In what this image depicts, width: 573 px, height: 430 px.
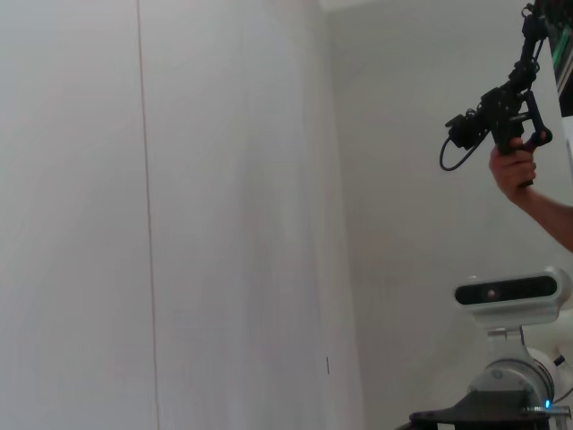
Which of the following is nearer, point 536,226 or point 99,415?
point 99,415

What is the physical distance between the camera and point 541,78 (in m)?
1.69

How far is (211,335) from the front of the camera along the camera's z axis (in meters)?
0.82

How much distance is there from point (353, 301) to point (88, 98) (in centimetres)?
130.6

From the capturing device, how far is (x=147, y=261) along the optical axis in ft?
2.26

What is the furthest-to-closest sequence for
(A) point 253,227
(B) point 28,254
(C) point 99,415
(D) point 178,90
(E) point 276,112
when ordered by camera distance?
(E) point 276,112 > (A) point 253,227 > (D) point 178,90 > (C) point 99,415 > (B) point 28,254

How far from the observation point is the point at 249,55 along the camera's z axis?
112.0 cm

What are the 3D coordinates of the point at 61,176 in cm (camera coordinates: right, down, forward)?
(-22.6, -4.2, 56.7)

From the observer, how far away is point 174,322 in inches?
28.71

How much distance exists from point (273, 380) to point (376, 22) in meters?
1.30

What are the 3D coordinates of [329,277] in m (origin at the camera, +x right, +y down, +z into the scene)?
(0.134, 0.165, 1.502)

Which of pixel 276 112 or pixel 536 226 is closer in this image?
pixel 276 112

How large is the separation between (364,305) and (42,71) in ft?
4.55

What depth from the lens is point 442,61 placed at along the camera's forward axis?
177.2cm

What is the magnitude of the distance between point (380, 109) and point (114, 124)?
128.7 cm

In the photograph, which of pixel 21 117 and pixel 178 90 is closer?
pixel 21 117

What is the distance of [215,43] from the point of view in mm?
968

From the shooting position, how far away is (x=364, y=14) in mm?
1852

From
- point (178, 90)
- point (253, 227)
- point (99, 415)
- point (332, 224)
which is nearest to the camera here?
point (99, 415)

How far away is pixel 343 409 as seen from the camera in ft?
4.86

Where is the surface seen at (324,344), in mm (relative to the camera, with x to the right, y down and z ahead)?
(111, 321, 1379)

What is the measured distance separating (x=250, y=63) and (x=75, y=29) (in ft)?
1.75

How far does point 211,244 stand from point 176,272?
118 millimetres
